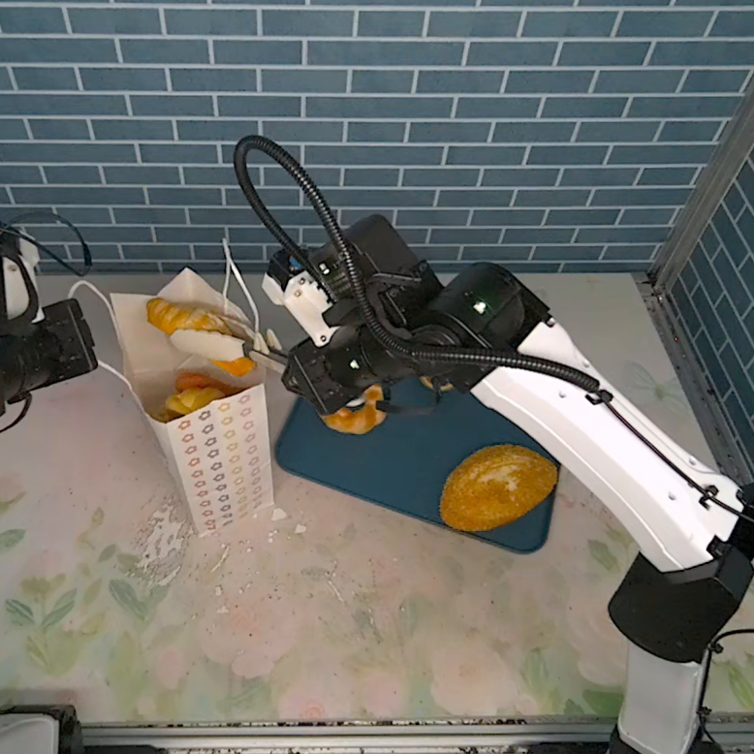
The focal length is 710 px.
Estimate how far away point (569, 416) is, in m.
0.47
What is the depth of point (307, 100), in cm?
102.7
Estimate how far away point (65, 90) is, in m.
1.02
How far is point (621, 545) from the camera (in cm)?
93.4
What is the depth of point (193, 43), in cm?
96.3
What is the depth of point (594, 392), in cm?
48.1
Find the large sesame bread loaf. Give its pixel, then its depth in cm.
(492, 486), 92.1 cm
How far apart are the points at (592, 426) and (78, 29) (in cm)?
82.8
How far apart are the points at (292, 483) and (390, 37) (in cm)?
62.0
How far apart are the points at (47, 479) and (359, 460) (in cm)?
43.5
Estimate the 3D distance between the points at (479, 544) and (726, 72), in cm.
74.0
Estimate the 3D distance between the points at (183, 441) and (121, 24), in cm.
56.7
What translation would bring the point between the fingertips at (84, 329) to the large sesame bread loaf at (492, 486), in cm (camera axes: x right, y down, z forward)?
46.8, 20.1, 19.9
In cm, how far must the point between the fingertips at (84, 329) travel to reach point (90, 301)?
4.7
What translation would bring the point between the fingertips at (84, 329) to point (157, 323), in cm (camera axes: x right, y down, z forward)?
5.6, -0.8, 8.9
